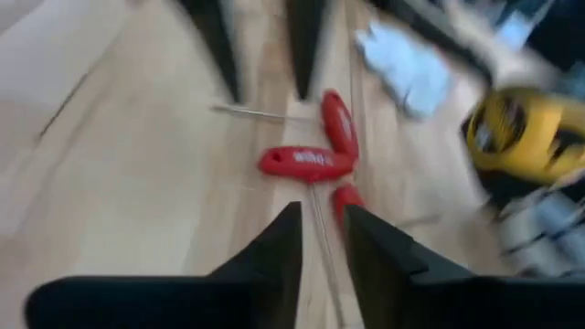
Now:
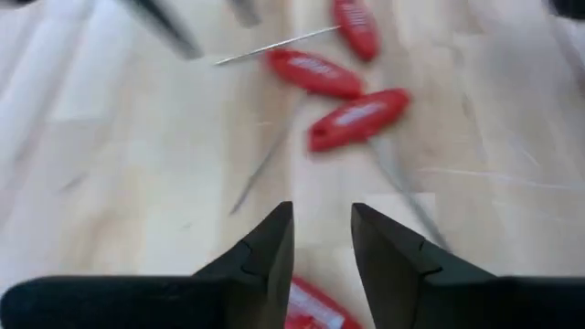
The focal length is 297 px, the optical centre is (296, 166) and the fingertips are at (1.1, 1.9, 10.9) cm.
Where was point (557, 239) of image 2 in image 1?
out of view
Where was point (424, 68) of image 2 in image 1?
[382, 187]
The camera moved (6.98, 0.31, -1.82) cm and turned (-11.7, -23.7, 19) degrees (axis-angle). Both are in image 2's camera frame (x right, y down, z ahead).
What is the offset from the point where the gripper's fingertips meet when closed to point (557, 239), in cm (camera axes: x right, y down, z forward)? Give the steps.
Same point in image 1: out of view, so can't triangulate
Depth by eye: about 16.9 cm
Right of the camera: about 15.0 cm
Down from the camera: about 4.2 cm
Offset = (right, down, depth) - fingertips = (15.0, 4.2, 16.9) - (1.1, 1.9, 10.9) = (13.9, 2.3, 6.0) cm
Between the fingers? no
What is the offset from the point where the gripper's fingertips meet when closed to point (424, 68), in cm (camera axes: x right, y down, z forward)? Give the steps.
Same point in image 1: (382, 187)
Lens distortion: small
With the camera's turn undone = (382, 187) rotated by (11.7, 23.7, -19) degrees = (537, 62)
Shift in x = 537 - 424 = 113 px
Pixels from centre = 537 - 296 = 241 px
Depth = (focal length * move right - pixels from centre * move ahead) / shift = (297 * 6.98 - 241 * (-1.82)) / 113 = (2073.06 - (-438.62)) / 113 = 2511.68 / 113 = 22.2 cm
Right of the camera = (x - centre x) * depth / focal length = (424 - 296) * 22.2 / 297 = 9.6 cm
Down from the camera = (y - centre y) * depth / focal length = (68 - 166) * 22.2 / 297 = -7.3 cm
Offset = (right, down, depth) - fingertips = (9.6, -7.3, 22.2) - (1.1, 1.9, 10.9) = (8.5, -9.2, 11.3) cm
Between the fingers? no
